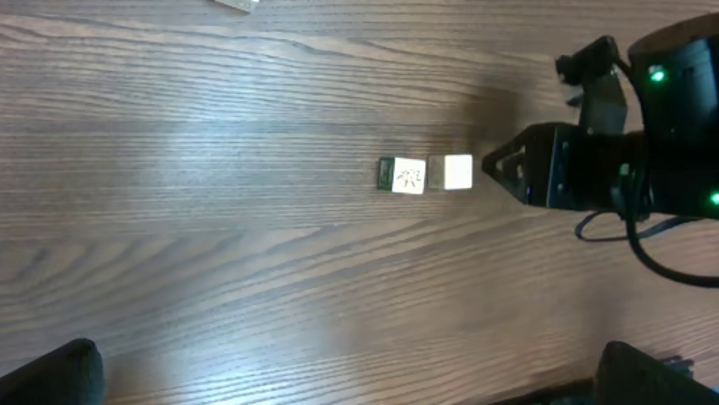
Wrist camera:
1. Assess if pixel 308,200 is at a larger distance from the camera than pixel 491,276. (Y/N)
N.
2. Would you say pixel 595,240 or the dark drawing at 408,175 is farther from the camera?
Pixel 595,240.
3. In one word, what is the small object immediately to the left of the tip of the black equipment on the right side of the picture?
Block
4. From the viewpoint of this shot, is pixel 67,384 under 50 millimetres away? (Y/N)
N.
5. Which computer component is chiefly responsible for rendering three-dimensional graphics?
The graphics processing unit (GPU)
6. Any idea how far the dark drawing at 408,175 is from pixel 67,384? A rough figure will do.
347 millimetres.
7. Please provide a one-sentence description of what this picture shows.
A brown wood-grain surface is viewed from above, with two small pale-topped blocks side by side near the centre, black robotic equipment with green lights at the right, and dark gripper tips at the lower corners.
